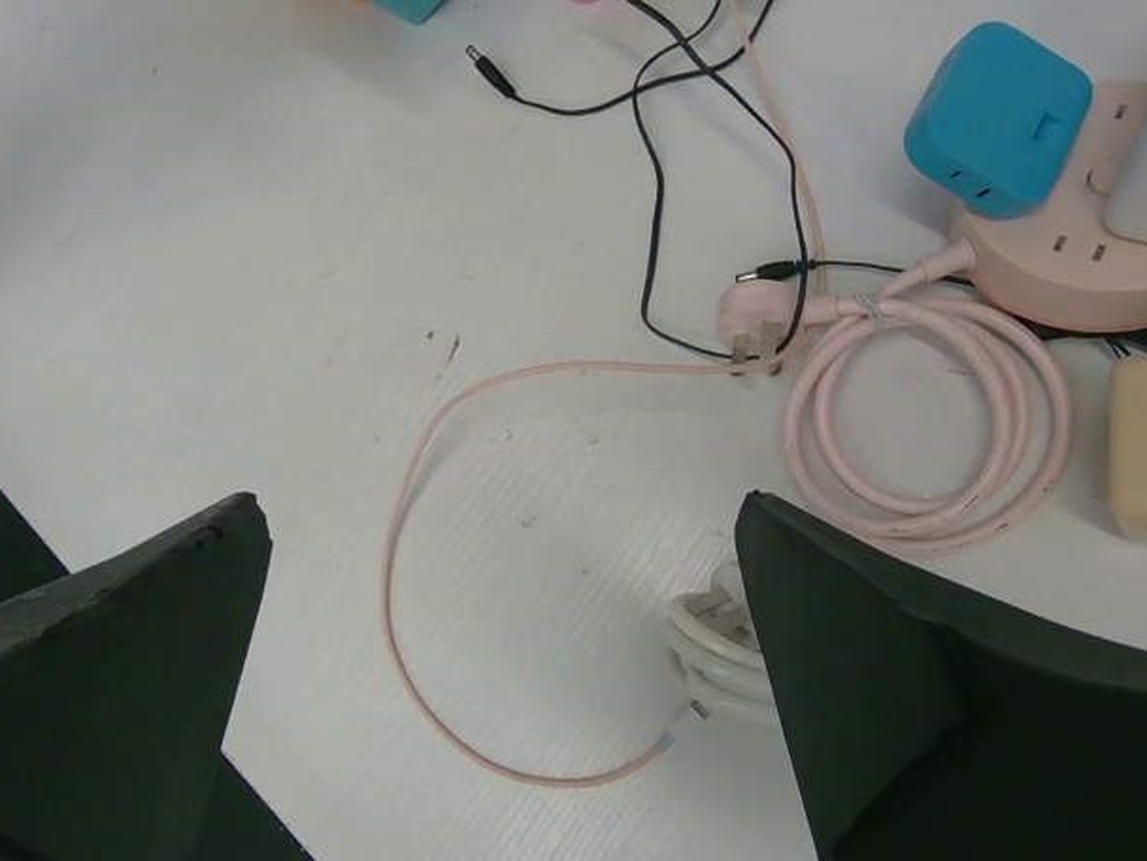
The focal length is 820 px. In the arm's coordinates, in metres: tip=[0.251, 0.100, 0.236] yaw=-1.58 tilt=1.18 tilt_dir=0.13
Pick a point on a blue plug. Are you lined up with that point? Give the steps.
Blue plug: pixel (995, 125)
Spot straight below the gripper: (680, 588)
Error right in the picture ≈ 0.134 m
Error up in the picture ≈ 0.160 m
Picture right, in the arm's axes = (cos(yaw), sin(yaw)) = (cos(-1.58), sin(-1.58)) = (-0.009, -1.000)
Picture up, in the arm's axes = (-sin(yaw), cos(yaw)) = (1.000, -0.009)
Move = error right · picture right + error up · picture up = 0.134 · (-0.009, -1.000) + 0.160 · (1.000, -0.009) = (0.159, -0.135) m
Goal = tip + move = (0.251, 0.100) + (0.159, -0.135) = (0.410, -0.035) m
Length of the move = √(0.159² + (-0.135)²) = 0.209 m
Lined up (within 0.02 m)? 0.209 ≥ 0.02, so no
